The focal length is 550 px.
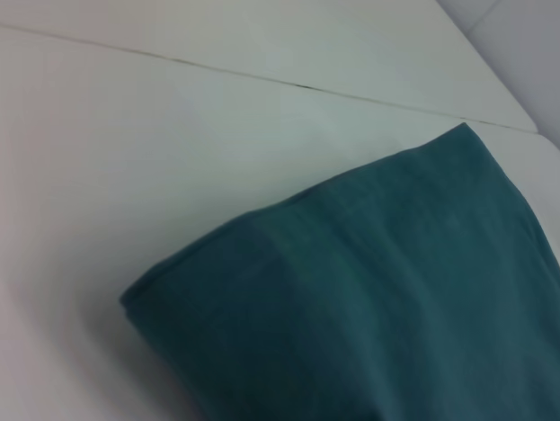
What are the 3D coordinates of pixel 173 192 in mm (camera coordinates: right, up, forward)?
(-52, 9, 266)

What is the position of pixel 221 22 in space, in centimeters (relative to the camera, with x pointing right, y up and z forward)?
(-4.3, 13.9, 40.6)

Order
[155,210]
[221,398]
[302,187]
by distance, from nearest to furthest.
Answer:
[221,398], [155,210], [302,187]

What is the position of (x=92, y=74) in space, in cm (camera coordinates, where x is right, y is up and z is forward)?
(-9.8, 7.1, 28.7)

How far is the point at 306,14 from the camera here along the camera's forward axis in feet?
1.68

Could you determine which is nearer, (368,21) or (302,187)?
(302,187)

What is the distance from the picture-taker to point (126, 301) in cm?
20.7

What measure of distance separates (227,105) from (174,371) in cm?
18.6

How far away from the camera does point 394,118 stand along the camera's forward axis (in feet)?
1.58

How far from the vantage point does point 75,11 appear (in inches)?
12.29

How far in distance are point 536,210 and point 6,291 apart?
493 mm

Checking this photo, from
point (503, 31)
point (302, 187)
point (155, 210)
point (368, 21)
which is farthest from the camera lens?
point (503, 31)

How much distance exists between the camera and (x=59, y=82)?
269 mm

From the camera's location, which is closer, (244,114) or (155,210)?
(155,210)

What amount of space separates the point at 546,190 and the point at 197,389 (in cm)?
51.6

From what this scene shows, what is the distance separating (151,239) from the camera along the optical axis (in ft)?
0.79

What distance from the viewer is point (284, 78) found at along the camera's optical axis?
40.8 cm

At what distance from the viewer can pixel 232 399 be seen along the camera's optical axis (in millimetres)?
193

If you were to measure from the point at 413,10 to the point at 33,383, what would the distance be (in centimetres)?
70.2

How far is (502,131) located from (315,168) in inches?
14.61

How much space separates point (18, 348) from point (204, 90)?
0.20 metres

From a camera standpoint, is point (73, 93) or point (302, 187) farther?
point (302, 187)

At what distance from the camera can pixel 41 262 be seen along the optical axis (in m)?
0.20
